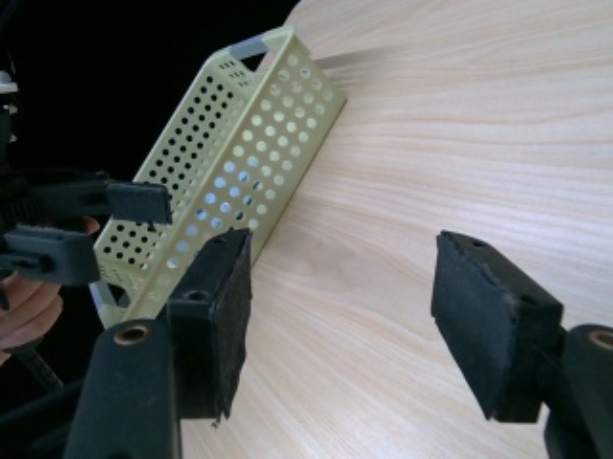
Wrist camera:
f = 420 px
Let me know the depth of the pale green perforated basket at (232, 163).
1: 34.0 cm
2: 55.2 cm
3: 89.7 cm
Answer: 1
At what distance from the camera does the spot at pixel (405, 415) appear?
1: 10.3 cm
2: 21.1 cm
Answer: 2
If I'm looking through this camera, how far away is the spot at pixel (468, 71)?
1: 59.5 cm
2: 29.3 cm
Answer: 2
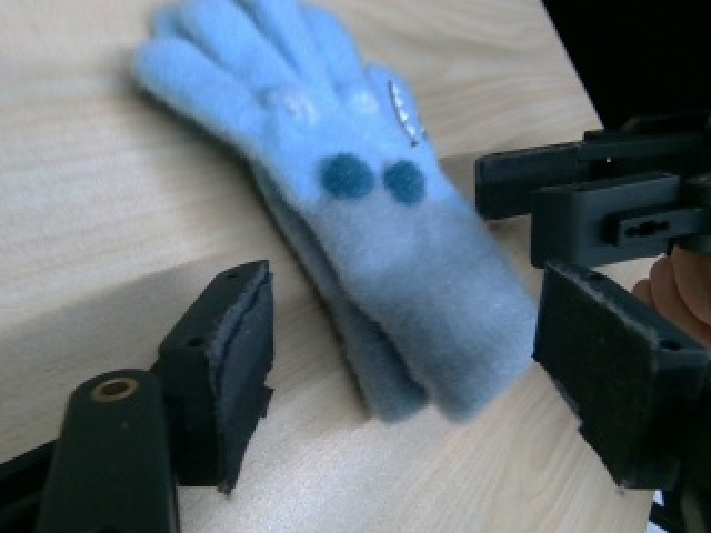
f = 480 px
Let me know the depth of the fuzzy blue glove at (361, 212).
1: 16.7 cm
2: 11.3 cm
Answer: 2
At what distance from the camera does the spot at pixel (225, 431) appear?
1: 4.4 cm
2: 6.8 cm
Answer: 2
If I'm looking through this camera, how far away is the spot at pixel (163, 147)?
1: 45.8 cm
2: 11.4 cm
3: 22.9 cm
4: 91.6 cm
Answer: 2
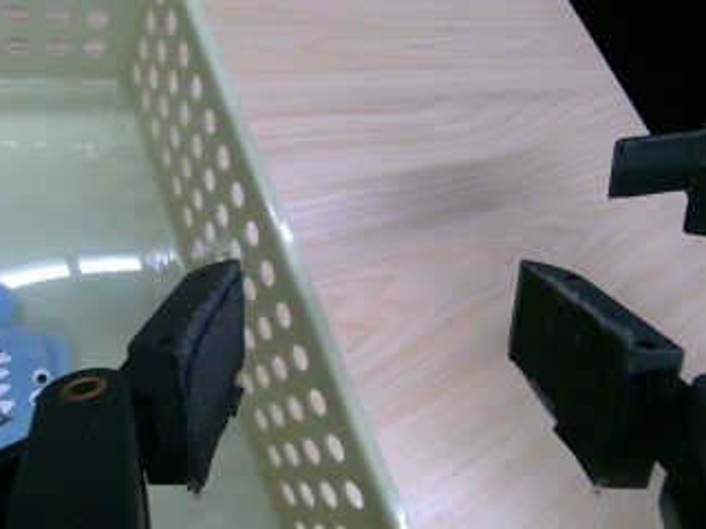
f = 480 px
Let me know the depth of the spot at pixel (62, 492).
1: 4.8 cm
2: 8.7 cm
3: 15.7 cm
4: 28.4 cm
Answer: 1
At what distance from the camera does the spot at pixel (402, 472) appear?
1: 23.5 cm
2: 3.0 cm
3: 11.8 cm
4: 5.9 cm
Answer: 1
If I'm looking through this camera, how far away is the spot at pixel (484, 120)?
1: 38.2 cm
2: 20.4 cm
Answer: 1
